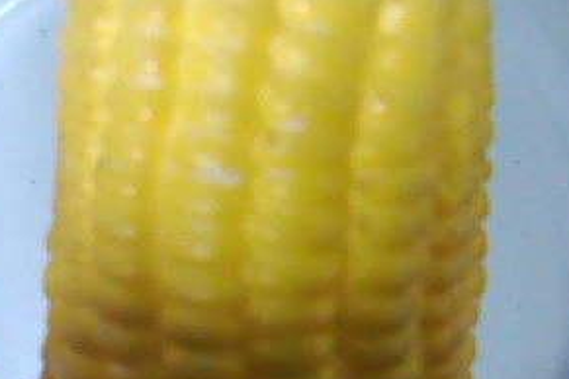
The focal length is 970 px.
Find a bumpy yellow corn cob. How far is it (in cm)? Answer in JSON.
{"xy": [264, 280], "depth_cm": 8.7}
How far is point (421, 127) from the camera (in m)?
0.089
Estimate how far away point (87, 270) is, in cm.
9.1
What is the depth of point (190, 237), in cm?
8.6
